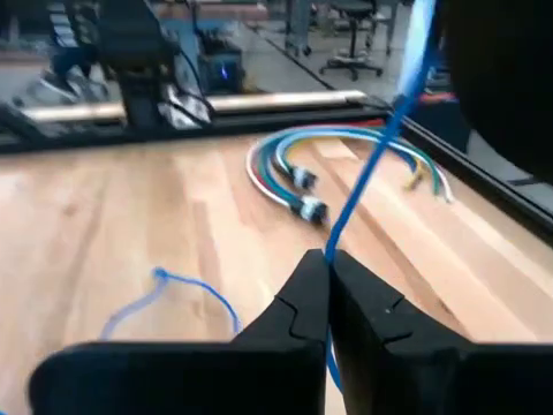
> Pixel (x=476, y=321) — depth?
Roughly 0.265 m.
> Find how much deeper pixel (x=444, y=114) is than pixel (x=224, y=156) in this image.
Roughly 1.489 m.
> dist pixel (x=328, y=76) to pixel (x=5, y=272)?
Roughly 3.700 m.
> Any idea how far pixel (x=275, y=268) is from pixel (x=476, y=321)?
Roughly 0.158 m.
> Say which is nearer to the lens: pixel (x=275, y=268) or pixel (x=328, y=76).
Pixel (x=275, y=268).
> Between pixel (x=444, y=114) and pixel (x=224, y=156), how far is it?
Roughly 1.840 m.
